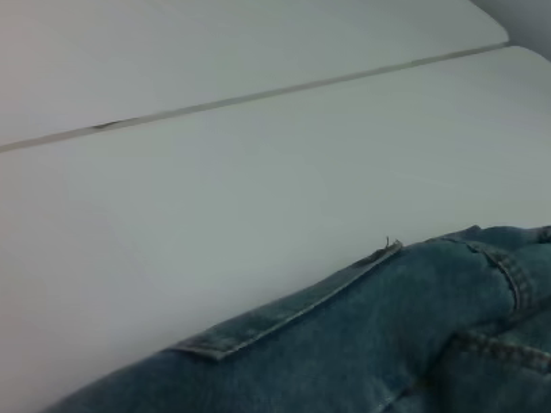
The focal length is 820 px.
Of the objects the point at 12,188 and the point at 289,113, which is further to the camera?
the point at 289,113

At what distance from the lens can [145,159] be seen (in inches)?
15.69

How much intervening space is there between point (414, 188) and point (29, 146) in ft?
0.720

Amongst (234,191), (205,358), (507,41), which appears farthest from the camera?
(507,41)

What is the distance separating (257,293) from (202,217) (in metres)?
0.047

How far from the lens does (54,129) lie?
38.8cm

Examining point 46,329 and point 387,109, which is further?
point 387,109

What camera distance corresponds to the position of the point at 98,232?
35.1 cm

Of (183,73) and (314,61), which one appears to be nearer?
(183,73)

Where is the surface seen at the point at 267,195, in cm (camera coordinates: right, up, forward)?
(-0.4, 0.5, 41.6)

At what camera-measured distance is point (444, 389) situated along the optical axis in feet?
1.085

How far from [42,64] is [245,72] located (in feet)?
0.415

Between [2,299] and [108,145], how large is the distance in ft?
0.365

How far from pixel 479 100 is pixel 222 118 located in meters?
0.233

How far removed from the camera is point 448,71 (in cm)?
61.5

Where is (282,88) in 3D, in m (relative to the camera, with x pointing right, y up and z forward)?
(0.004, 0.072, 0.500)

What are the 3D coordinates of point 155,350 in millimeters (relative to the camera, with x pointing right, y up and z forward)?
(-46, -55, 319)

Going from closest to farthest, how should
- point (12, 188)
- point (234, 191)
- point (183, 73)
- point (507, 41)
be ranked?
point (12, 188) → point (234, 191) → point (183, 73) → point (507, 41)

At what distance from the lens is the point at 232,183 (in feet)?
1.352

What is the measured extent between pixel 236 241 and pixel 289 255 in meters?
0.027

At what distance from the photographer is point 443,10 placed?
70.2 centimetres

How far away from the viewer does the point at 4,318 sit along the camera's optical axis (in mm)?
301

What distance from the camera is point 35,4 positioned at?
0.457 metres
